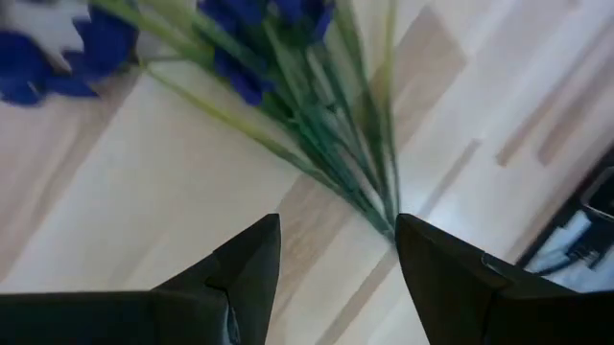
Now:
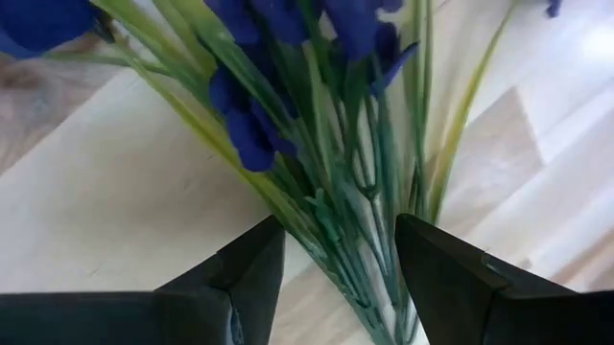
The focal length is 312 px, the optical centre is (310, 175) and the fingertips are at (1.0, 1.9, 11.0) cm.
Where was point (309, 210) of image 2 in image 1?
[293, 128]
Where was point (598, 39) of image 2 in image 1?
out of view
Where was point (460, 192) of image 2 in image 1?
[405, 92]
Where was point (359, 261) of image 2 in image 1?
[340, 159]
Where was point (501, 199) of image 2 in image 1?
[439, 94]
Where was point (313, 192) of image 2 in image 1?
[292, 114]
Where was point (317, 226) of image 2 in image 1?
[301, 139]
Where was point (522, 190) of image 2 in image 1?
[455, 84]
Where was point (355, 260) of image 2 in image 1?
[336, 158]
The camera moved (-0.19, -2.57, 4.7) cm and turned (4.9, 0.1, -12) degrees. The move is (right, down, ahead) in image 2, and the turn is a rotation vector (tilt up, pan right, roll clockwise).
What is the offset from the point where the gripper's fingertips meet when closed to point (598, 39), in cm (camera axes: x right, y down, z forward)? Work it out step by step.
Same point in image 1: out of view, so can't triangulate
Estimated depth: about 11.8 cm
Right of the camera = (x - centre x) * depth / focal length = (598 - 310) * 11.8 / 312 = 10.9 cm
Down from the camera = (y - centre y) * depth / focal length = (39 - 175) * 11.8 / 312 = -5.1 cm
From the fingertips = (right, down, depth) - fingertips = (10.9, -5.1, 11.8) - (1.0, 1.9, 11.0) = (9.9, -7.0, 0.8) cm
Between the fingers? no
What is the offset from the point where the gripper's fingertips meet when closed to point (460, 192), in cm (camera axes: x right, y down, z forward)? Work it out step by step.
Same point in image 1: (405, 92)
Lens distortion: small
With the camera's turn undone = (405, 92) rotated by (-4.9, -0.1, 12) degrees = (415, 141)
Parallax in y = 141 - 192 = -51 px
Pixels from centre = 141 - 175 = -34 px
Depth = (focal length * move down - pixels from centre * move ahead) / parallax = (312 * (-2.57) - (-34) * 4.7) / (-51) = (-801.84 - (-159.8)) / (-51) = -642.04 / (-51) = 12.6 cm
Right of the camera = (x - centre x) * depth / focal length = (460 - 310) * 12.6 / 312 = 6.1 cm
Down from the camera = (y - centre y) * depth / focal length = (192 - 175) * 12.6 / 312 = 0.7 cm
From the fingertips = (right, down, depth) - fingertips = (6.1, 0.7, 12.6) - (1.0, 1.9, 11.0) = (5.1, -1.2, 1.6) cm
Between the fingers? no
